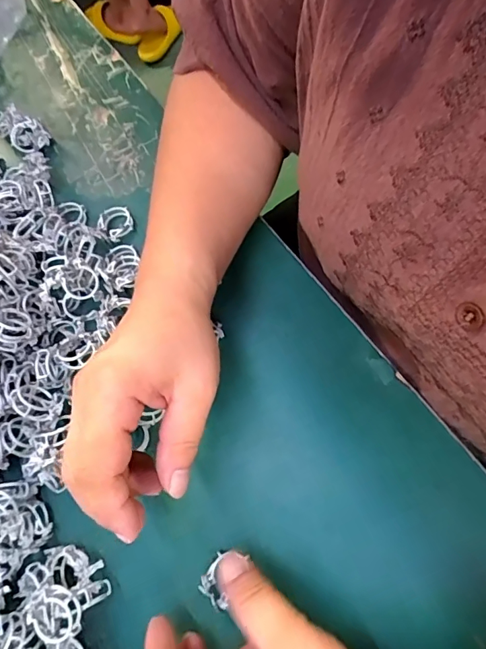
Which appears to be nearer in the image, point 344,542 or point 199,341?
point 199,341

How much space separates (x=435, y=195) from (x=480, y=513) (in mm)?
196

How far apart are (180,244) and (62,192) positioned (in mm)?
173

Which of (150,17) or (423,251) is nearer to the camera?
(423,251)

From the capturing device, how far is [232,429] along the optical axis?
29.5 cm

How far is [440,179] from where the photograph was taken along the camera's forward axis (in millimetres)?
183

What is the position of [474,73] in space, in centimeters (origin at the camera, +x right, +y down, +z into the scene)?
(9.0, -9.7, 16.3)

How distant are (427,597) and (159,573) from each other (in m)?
0.162

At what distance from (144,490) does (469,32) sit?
0.262 m

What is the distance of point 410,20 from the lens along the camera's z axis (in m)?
0.167

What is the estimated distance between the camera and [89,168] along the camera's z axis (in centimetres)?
36.6

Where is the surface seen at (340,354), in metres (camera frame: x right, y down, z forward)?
(0.067, 0.021, 0.299)

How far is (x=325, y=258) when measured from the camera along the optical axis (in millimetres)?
260

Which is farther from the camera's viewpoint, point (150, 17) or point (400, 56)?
point (150, 17)

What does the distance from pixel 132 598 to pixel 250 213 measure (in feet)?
0.850

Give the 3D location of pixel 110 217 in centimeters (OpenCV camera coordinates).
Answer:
(-10.7, -8.7, 34.9)

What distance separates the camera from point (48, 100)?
397mm

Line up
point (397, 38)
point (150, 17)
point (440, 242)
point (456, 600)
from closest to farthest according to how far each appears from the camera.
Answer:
point (397, 38) < point (440, 242) < point (456, 600) < point (150, 17)

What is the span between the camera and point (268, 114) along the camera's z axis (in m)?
0.288

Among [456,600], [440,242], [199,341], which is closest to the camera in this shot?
[440,242]

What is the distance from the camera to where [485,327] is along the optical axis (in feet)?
0.637

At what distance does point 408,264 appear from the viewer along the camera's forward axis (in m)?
0.209

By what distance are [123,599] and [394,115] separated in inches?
12.36
